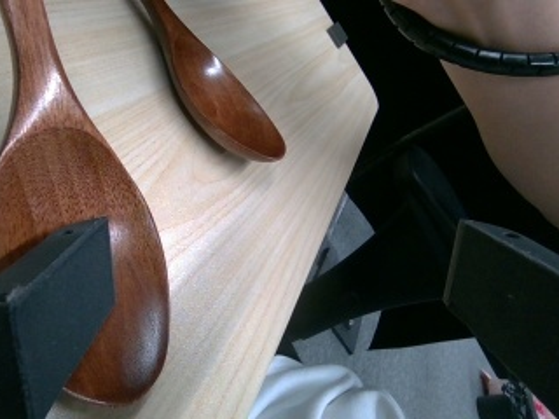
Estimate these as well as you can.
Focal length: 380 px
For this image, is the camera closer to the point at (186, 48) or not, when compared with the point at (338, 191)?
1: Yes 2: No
1: Yes
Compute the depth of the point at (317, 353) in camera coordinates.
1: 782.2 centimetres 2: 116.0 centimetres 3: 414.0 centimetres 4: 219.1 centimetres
2: 116.0 centimetres
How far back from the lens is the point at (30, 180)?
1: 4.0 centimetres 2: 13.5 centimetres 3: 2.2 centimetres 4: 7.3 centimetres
4: 7.3 centimetres
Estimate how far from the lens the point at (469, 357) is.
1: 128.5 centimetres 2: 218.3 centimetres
2: 218.3 centimetres
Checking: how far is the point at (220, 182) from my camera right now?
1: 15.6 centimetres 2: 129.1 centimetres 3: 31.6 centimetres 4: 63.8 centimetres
1: 15.6 centimetres
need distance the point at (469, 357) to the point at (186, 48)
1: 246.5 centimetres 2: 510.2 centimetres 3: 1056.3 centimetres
1: 246.5 centimetres
